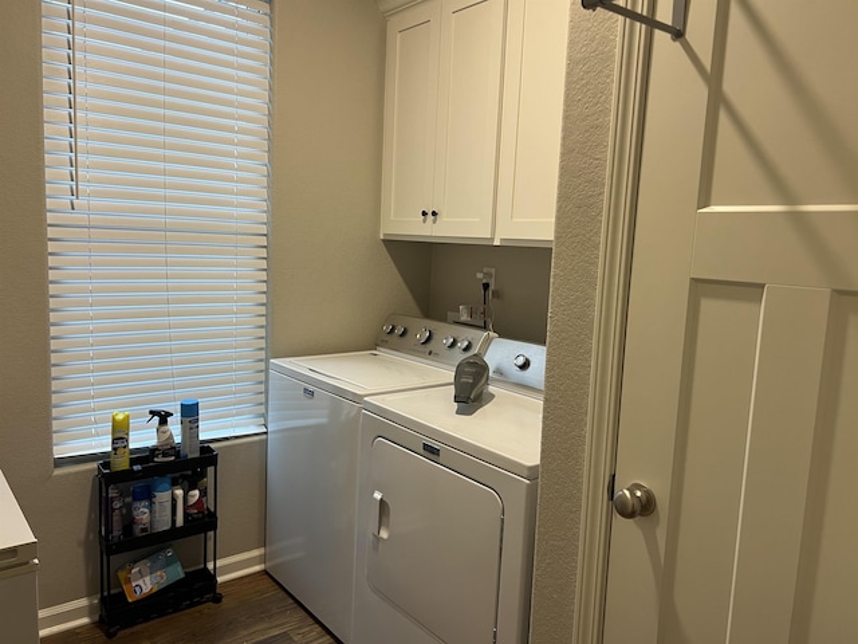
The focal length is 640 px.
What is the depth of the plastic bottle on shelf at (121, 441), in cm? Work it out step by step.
Opposite edges: (120, 411), (119, 470)
Physical span ≈ 21.2 cm
Apparent span = √((120 - 119)² + (470 - 411)²) = 59 px
Depth = focal length × physical span / apparent span = 640 × 21.2 / 59 = 230.0 cm
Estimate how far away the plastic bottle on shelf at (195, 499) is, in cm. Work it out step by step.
Opposite edges: (195, 479), (194, 518)
Physical span ≈ 15.5 cm
Apparent span = √((195 - 194)² + (518 - 479)²) = 39 px
Depth = focal length × physical span / apparent span = 640 × 15.5 / 39 = 254.4 cm
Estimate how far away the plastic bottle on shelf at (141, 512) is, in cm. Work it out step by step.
Opposite edges: (141, 482), (141, 535)
Physical span ≈ 19.7 cm
Apparent span = 535 - 482 = 53 px
Depth = focal length × physical span / apparent span = 640 × 19.7 / 53 = 237.9 cm
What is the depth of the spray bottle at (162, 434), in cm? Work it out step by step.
Opposite edges: (159, 409), (163, 460)
Physical span ≈ 19.3 cm
Apparent span = √((163 - 159)² + (460 - 409)²) = 51 px
Depth = focal length × physical span / apparent span = 640 × 19.3 / 51 = 242.2 cm
